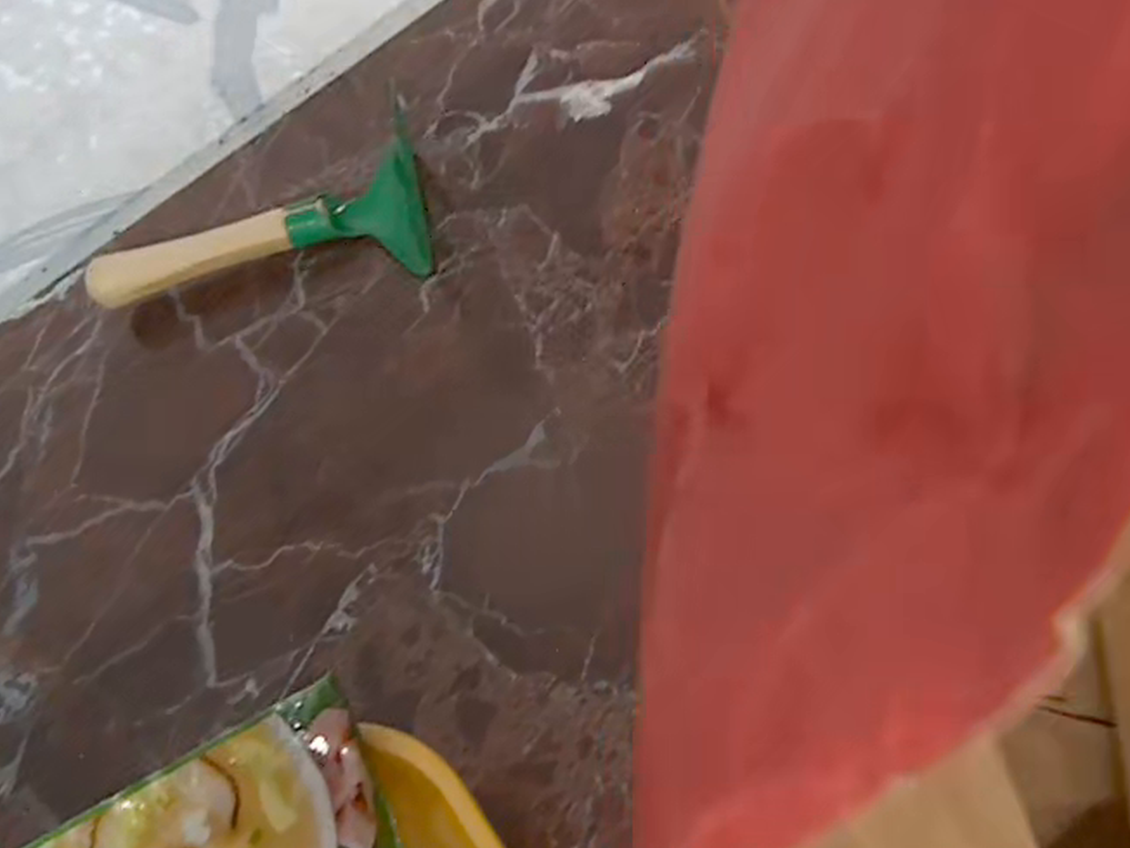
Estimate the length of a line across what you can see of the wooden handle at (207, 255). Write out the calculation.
Actual span ≈ 8.9 cm
Edge pixels: (83, 288), (288, 235)
Span in the image = √((288 - 83)² + (288 - 235)²) = 212 px
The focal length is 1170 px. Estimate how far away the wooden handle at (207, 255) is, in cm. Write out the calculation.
Distance from the camera = focal length × actual span / span in the image = 1170 × 8.9 / 212 = 49.1 cm
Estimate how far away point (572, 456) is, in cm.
44.9
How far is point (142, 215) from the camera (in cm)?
55.9
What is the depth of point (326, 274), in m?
0.512
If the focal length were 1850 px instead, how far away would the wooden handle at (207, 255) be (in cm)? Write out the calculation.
Distance from the camera = focal length × actual span / span in the image = 1850 × 8.9 / 212 = 77.7 cm
